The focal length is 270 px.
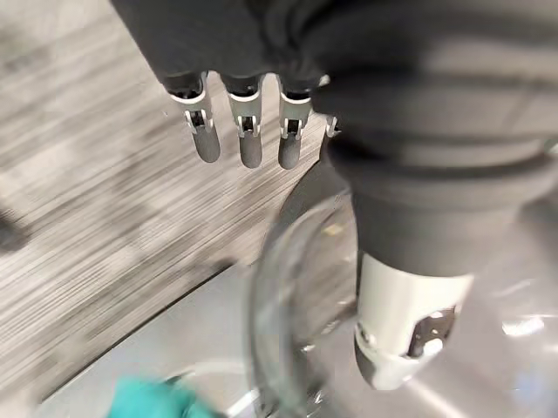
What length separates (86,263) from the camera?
0.479 metres

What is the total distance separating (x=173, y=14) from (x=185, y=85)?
40mm

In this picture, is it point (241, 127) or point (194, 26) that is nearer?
point (194, 26)

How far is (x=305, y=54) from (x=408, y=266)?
0.059 metres

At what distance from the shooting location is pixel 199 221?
1.859ft

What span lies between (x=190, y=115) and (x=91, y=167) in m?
0.395

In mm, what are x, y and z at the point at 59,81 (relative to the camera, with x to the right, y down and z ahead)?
(-316, -202, 380)

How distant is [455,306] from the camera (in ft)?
0.301

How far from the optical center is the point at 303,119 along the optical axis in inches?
5.86

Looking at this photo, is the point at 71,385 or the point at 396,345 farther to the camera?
the point at 71,385

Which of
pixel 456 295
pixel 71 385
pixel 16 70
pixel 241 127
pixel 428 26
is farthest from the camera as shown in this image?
pixel 71 385

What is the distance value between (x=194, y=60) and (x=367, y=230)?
0.069 meters

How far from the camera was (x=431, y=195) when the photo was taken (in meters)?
0.055

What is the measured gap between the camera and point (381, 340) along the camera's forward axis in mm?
77

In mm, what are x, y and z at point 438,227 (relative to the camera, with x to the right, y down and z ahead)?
(34, 1, 60)

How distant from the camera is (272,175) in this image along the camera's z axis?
0.633 meters

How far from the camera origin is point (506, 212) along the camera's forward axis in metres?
0.058

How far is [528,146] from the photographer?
0.052 meters

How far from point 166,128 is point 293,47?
1.575ft

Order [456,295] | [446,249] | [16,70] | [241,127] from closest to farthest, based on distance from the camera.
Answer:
[446,249]
[456,295]
[241,127]
[16,70]

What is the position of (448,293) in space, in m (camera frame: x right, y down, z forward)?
(0.051, 0.021, 0.085)

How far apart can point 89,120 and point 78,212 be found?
0.148 metres
